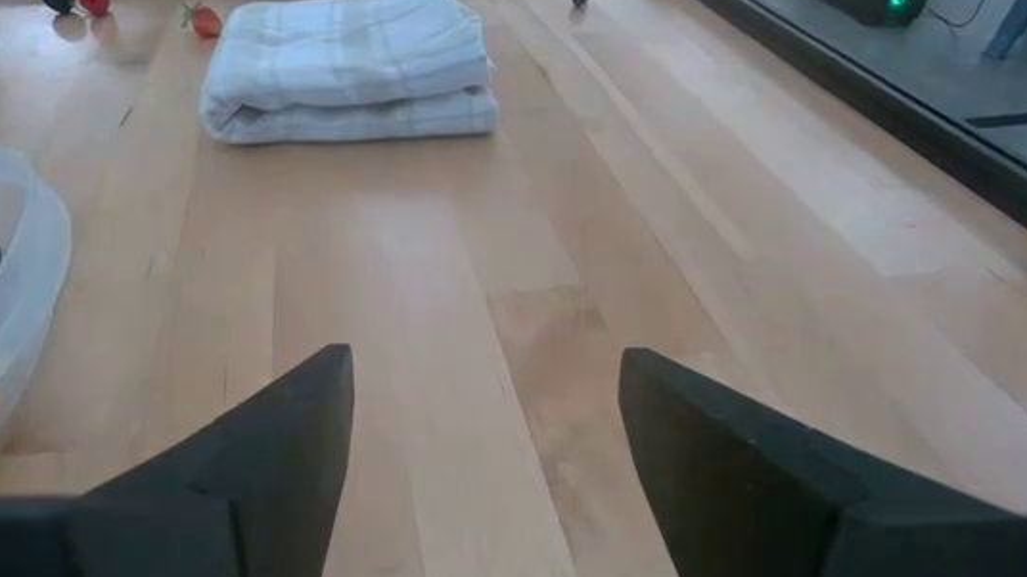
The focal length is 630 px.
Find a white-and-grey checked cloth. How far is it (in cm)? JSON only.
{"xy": [351, 68], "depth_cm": 35.8}
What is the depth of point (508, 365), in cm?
24.7
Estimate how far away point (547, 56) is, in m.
0.464
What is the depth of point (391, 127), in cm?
36.7
